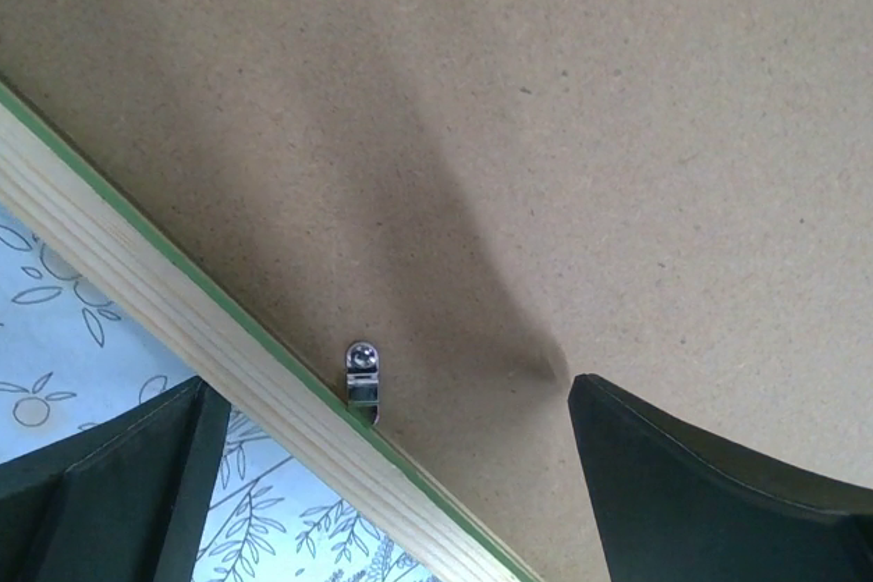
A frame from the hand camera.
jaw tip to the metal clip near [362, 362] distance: 1 centimetre.
